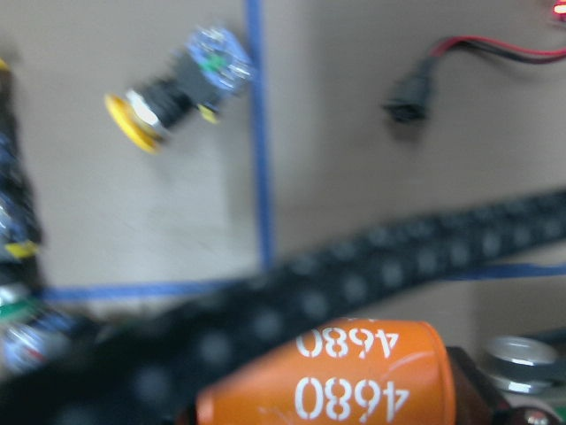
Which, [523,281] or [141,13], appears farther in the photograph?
[523,281]

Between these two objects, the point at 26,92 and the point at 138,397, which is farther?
the point at 26,92

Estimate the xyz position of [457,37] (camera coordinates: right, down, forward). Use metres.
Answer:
(0.100, -0.102, 0.237)

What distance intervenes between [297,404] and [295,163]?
0.162 meters

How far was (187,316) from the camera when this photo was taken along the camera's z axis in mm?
129

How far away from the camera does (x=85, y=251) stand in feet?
0.852

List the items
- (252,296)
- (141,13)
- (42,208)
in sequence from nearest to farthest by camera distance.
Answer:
(252,296) → (141,13) → (42,208)

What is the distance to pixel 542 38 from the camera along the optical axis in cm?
23.8

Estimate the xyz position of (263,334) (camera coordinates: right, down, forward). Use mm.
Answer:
(-7, 37, 127)

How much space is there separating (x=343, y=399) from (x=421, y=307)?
6.81 inches

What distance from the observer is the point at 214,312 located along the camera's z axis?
13.2 cm

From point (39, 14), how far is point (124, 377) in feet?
0.738

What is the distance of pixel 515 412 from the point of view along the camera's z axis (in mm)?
101

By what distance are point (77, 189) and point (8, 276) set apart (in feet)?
0.244

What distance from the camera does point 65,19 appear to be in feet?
0.769

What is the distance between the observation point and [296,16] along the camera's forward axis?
0.772ft

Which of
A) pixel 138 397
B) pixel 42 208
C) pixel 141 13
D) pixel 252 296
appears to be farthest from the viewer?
pixel 42 208

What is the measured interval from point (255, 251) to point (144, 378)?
0.505 ft

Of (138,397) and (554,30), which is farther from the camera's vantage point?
(554,30)

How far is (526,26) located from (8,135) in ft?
1.029

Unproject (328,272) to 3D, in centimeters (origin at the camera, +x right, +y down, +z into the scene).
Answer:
(1.7, 2.3, 16.4)

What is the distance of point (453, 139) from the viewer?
24.8cm

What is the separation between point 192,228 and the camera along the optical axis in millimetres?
257
